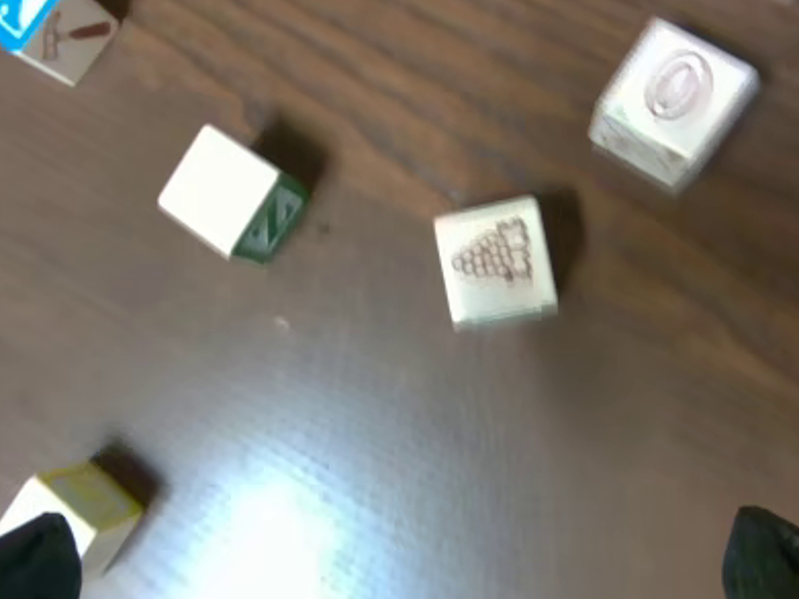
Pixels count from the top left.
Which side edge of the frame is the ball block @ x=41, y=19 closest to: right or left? Left
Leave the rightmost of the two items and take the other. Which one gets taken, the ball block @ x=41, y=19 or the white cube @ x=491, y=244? The ball block
